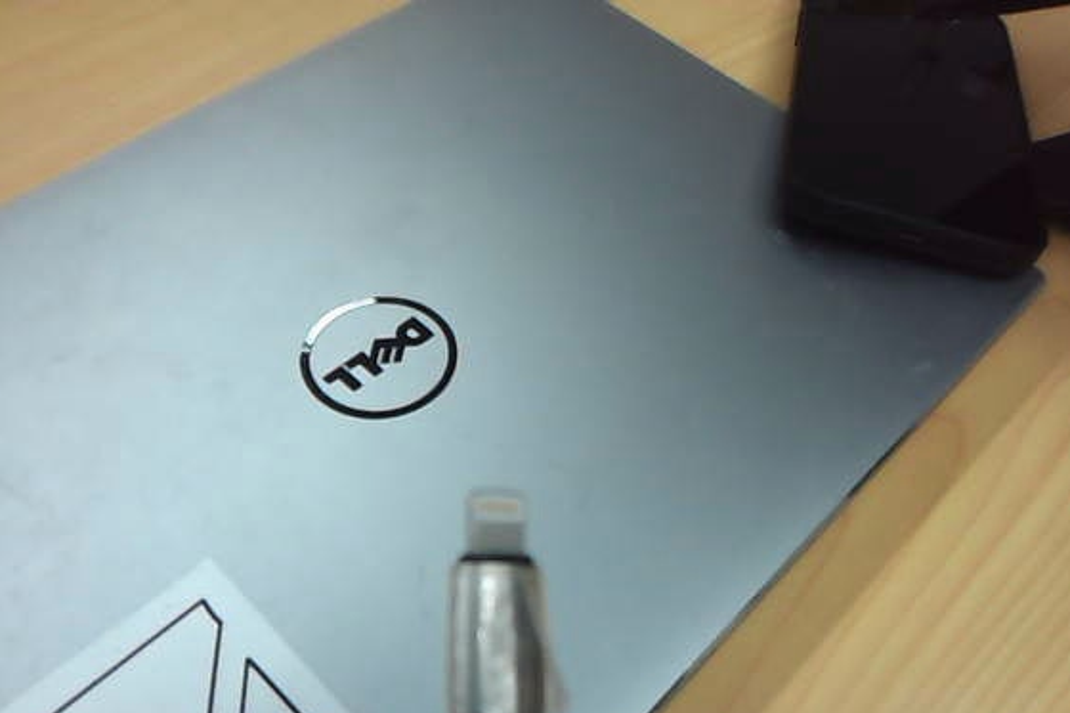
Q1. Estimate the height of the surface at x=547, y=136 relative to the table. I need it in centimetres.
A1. around 2.1 cm

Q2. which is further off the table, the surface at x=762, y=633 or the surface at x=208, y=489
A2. the surface at x=208, y=489

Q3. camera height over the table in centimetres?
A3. around 20.5 cm

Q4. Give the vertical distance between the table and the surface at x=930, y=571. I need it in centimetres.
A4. around 0.0 cm

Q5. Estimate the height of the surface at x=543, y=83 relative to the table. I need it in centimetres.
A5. around 2.1 cm

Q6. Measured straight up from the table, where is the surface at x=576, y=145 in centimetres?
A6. around 2.1 cm

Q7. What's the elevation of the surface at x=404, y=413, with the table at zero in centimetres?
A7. around 2.1 cm

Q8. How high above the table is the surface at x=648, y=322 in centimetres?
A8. around 2.0 cm

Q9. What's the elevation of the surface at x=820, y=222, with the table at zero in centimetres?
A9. around 2.7 cm

